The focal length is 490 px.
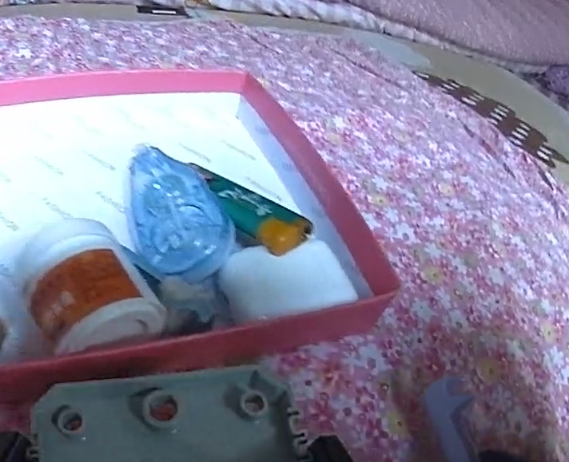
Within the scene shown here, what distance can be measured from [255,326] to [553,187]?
379 millimetres

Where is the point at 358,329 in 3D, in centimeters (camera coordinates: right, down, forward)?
(3.3, 4.1, 20.8)

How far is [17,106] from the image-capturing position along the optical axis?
0.241 metres

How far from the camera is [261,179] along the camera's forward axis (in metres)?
0.270

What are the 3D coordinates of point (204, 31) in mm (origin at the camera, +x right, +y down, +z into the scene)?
(-81, -238, 542)

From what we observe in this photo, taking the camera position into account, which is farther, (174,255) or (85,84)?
(85,84)

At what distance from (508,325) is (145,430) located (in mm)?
216

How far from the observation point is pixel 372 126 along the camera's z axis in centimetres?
37.1

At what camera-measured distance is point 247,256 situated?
198mm

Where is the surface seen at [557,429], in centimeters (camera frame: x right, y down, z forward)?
(15.0, 9.3, 21.4)

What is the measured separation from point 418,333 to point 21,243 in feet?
0.621

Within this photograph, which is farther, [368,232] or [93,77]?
[93,77]

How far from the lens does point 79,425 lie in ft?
0.339

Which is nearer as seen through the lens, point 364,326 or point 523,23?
point 364,326

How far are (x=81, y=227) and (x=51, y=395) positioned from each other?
6.9 centimetres

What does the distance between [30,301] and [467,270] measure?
9.20 inches

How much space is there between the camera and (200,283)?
0.193m

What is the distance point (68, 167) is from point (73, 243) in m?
0.102

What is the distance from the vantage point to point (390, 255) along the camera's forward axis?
26.3 centimetres

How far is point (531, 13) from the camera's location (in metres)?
1.042

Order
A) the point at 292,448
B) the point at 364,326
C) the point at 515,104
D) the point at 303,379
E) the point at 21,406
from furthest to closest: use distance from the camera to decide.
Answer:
the point at 515,104, the point at 364,326, the point at 303,379, the point at 21,406, the point at 292,448

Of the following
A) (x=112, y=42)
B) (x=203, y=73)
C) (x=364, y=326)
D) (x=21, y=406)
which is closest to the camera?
(x=21, y=406)

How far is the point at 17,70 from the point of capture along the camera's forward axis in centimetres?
34.6
